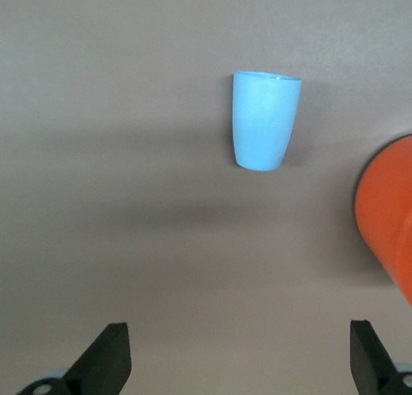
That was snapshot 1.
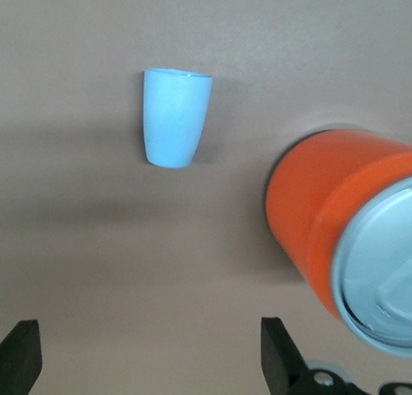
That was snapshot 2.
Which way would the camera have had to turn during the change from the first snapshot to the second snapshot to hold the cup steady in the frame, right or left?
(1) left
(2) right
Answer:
1
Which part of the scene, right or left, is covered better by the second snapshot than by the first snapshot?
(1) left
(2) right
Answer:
2
